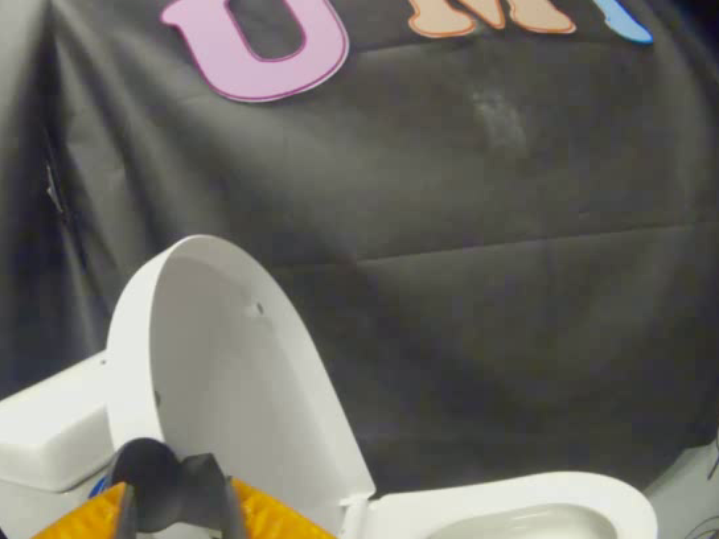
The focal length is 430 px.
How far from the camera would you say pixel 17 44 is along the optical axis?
11.62 inches

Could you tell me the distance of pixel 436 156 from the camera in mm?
383

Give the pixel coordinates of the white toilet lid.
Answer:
(233, 359)

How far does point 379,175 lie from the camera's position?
1.275ft

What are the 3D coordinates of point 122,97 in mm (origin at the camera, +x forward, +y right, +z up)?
(383, -228, 224)

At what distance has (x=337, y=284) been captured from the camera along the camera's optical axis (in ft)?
1.321

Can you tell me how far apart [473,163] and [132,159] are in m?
0.328

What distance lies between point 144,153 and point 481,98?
33.9 cm

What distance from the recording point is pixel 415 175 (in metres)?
0.386

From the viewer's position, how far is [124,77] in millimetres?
383

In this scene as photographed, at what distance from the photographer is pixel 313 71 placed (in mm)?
381

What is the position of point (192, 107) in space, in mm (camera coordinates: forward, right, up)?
(393, -152, 194)

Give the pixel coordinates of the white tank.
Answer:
(35, 432)

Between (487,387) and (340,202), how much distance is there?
240 mm

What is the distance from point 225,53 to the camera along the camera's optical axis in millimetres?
384

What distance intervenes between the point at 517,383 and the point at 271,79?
401 millimetres

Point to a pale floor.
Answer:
(695, 518)
